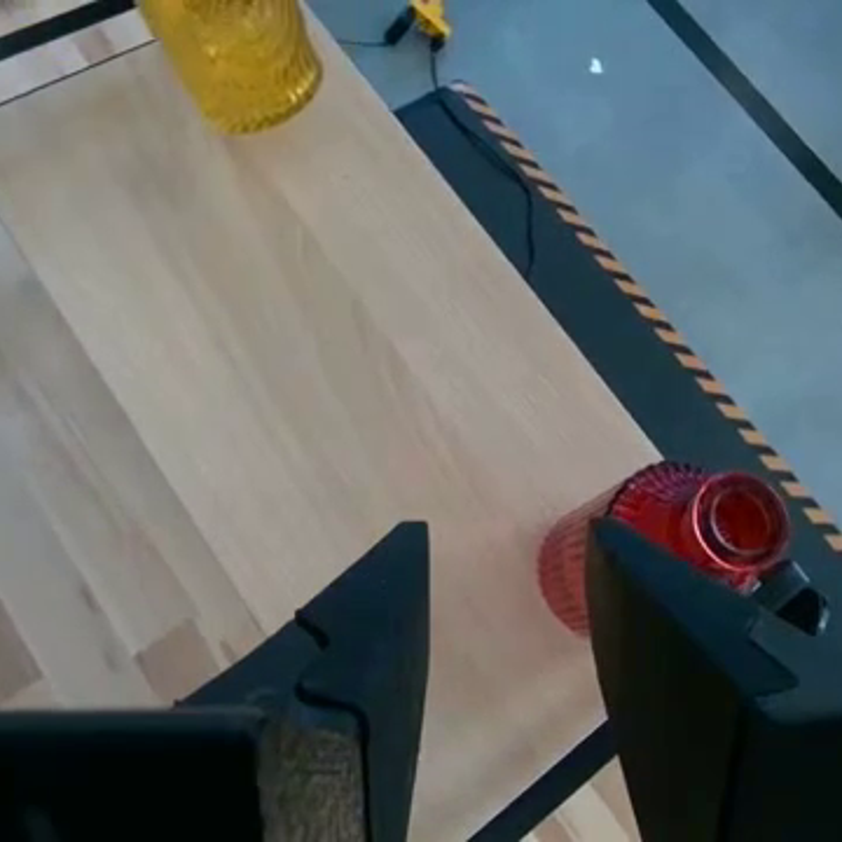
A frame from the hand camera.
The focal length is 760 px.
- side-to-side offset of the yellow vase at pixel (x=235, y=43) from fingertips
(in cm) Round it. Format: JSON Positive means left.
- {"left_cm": 10}
